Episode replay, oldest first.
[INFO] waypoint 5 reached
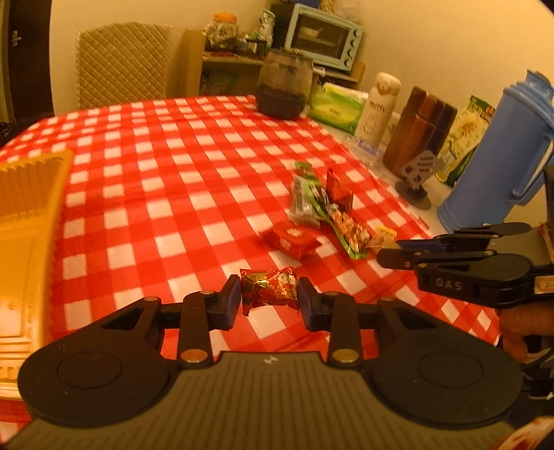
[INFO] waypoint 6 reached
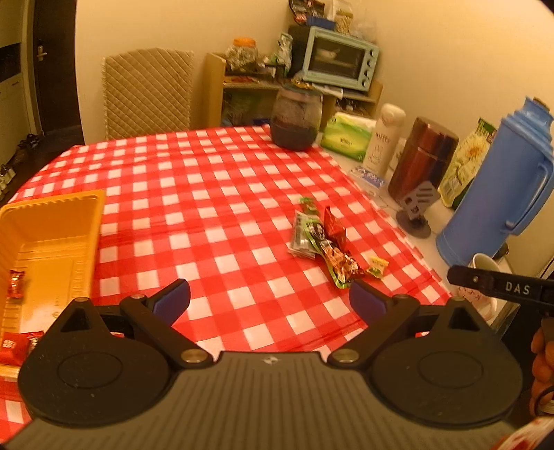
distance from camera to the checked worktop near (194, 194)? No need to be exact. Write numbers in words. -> Forty-six centimetres
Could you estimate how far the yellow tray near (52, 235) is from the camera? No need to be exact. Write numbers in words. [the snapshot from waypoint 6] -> Thirty-one centimetres
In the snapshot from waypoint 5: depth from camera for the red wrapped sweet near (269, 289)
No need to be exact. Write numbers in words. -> Fourteen centimetres
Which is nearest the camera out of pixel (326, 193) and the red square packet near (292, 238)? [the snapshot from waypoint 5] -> The red square packet near (292, 238)
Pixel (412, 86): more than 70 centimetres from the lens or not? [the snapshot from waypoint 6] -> Yes
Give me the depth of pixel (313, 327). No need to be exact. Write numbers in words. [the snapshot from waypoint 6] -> Twenty-nine centimetres
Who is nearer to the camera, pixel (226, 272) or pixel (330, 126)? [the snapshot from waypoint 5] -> Pixel (226, 272)
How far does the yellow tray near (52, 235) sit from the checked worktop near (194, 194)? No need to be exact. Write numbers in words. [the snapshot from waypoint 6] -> Twenty-seven centimetres
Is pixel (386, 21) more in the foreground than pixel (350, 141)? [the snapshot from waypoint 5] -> No
